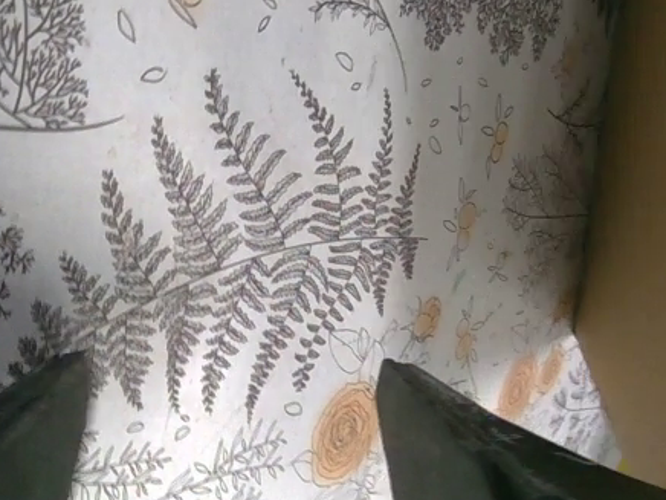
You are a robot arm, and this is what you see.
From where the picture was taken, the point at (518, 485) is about 80 millimetres away.
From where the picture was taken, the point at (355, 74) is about 201 millimetres away.
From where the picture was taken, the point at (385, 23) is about 208 millimetres away.
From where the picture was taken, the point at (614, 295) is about 332 millimetres away.
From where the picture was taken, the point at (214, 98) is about 163 millimetres away.
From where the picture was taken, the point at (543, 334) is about 362 millimetres away.
